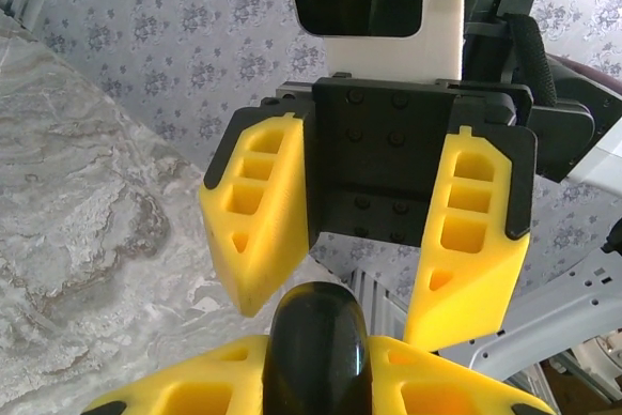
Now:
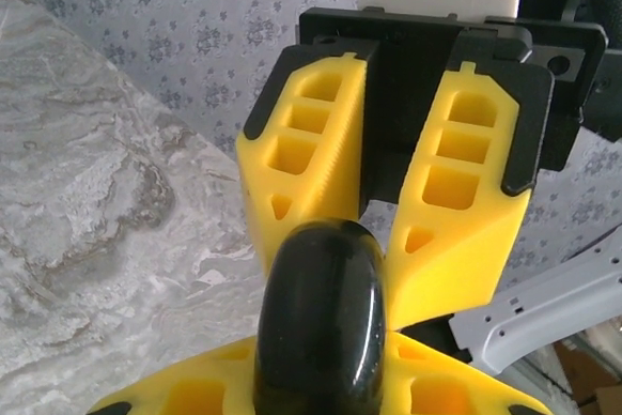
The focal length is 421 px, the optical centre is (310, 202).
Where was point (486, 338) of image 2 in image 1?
[471, 360]
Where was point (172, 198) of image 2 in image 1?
[168, 227]
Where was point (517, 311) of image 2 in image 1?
[499, 334]
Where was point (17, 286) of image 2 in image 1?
[18, 315]
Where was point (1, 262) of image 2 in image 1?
[3, 292]
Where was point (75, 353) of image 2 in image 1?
[73, 381]
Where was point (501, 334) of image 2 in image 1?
[485, 356]
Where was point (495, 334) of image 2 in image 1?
[479, 356]
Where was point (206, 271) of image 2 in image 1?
[201, 298]
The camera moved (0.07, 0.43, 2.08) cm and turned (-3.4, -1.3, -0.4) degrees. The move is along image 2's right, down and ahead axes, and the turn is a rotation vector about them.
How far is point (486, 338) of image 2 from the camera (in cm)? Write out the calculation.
Same point in image 1: (471, 360)
Lens distortion: small
With the camera's turn undone = (471, 360) rotated by (3.4, 1.3, 0.4) degrees = (478, 334)
Disparity in x = 478 - 486 = -8 px, too small to triangulate
Estimated depth ≈ 40.1 cm
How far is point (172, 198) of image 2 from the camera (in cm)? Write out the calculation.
Same point in image 1: (168, 227)
Lens distortion: small
With the camera's turn undone = (168, 227) rotated by (3.4, 1.3, 0.4) degrees = (179, 201)
Disparity in x = 179 - 172 = 7 px, too small to triangulate
Estimated depth ≈ 51.6 cm
